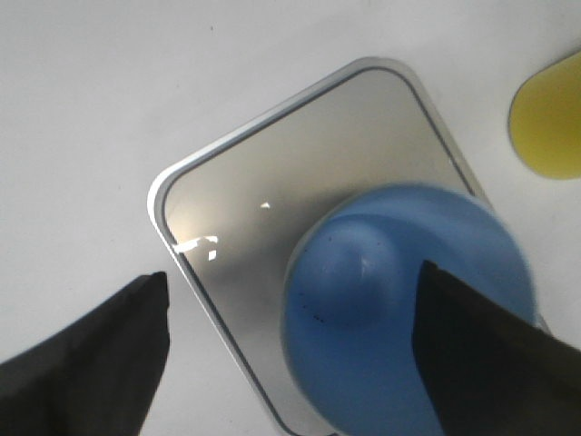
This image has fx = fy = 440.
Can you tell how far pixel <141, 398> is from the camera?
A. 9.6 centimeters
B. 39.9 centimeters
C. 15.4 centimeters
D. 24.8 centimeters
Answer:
A
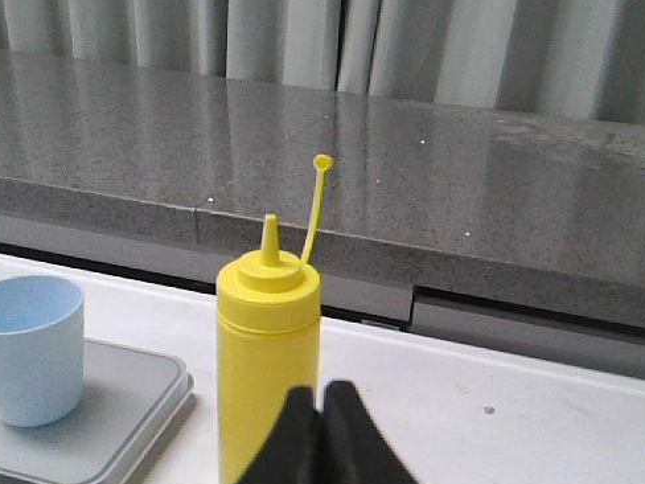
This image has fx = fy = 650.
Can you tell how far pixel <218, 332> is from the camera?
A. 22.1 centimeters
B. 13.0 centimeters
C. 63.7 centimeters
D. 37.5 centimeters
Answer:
D
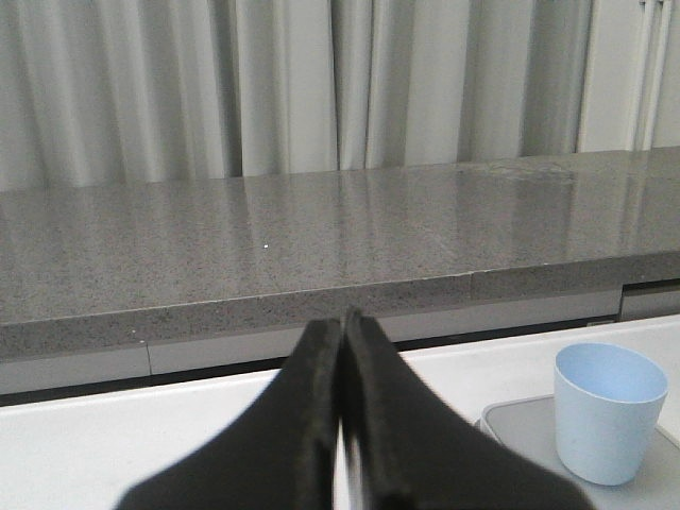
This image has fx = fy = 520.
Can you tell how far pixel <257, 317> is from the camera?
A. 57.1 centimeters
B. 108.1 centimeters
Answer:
A
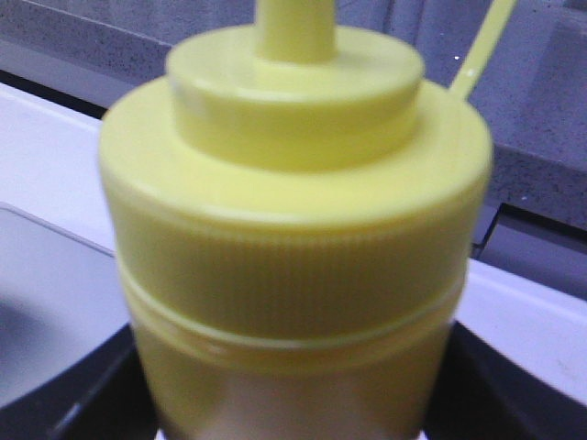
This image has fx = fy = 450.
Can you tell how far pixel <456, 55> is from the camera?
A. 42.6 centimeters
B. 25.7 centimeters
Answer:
A
